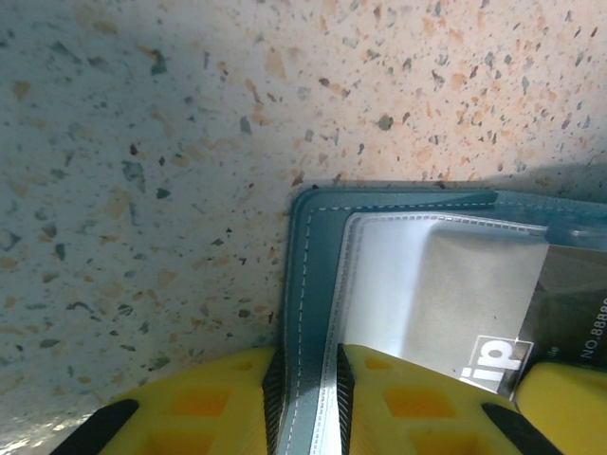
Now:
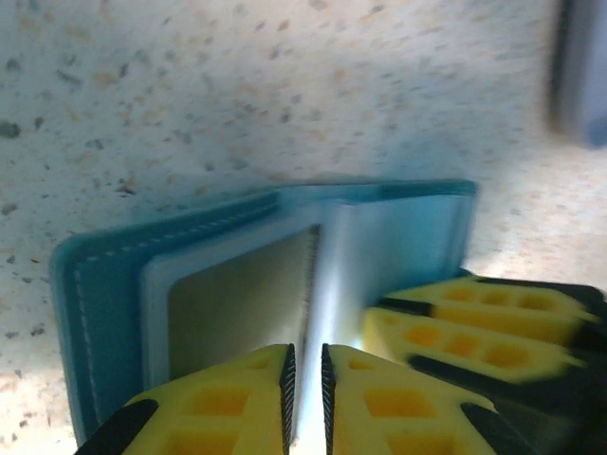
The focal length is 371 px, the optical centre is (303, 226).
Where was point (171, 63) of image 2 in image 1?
[506, 66]
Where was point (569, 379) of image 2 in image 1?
out of view
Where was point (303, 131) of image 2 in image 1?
[573, 137]
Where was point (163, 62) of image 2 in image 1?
[501, 65]
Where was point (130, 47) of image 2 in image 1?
[484, 51]
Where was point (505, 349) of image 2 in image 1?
out of view
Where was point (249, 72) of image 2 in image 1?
[555, 78]
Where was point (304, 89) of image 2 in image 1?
[587, 96]
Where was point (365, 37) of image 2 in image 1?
out of view
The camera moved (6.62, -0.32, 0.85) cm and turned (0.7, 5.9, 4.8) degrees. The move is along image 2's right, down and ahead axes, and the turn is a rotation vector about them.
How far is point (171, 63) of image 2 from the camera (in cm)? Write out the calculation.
Same point in image 1: (506, 66)
Lens distortion: small
Corrected for the turn = (506, 66) rotated by (-0.7, -5.9, -4.8) degrees = (445, 65)
Shift in x = 445 - 171 = 274 px
Pixels from centre = 445 - 303 = 142 px
Depth = (focal length * move right - pixels from centre * move ahead) / shift = (371 * 6.62 - 142 * 0.85) / 274 = (2456.02 - 120.7) / 274 = 2335.32 / 274 = 8.5 cm
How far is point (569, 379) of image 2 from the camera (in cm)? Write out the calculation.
Same point in image 1: out of view, so can't triangulate
Estimated depth ≈ 8.1 cm
